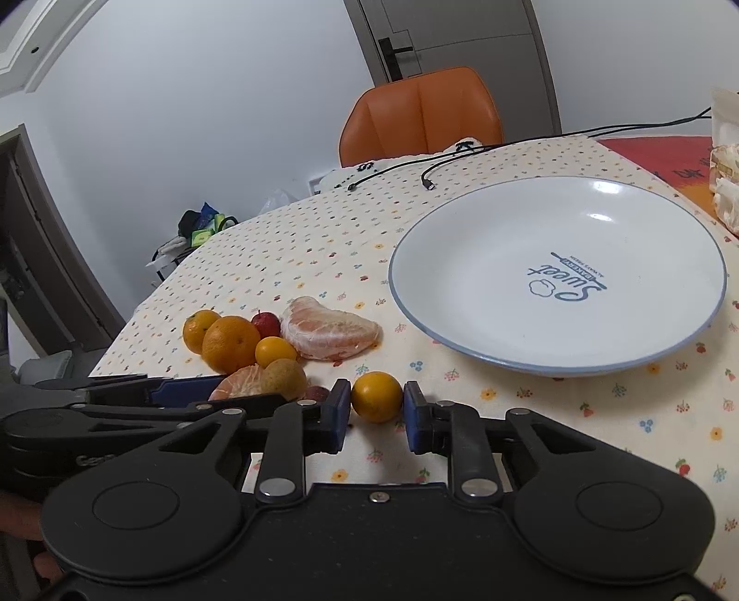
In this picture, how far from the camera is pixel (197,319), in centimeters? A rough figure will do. The camera is 26 centimeters from pixel (197,319).
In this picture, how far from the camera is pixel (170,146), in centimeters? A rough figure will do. The camera is 163 centimeters from pixel (170,146).
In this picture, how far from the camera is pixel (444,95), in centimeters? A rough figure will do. The camera is 78 centimeters from pixel (444,95).
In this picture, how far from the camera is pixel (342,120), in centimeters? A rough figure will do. The camera is 157 centimeters from pixel (342,120).
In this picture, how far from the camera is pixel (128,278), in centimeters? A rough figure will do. The camera is 221 centimeters from pixel (128,278).
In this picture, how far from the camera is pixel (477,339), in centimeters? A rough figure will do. The camera is 18 centimeters from pixel (477,339).
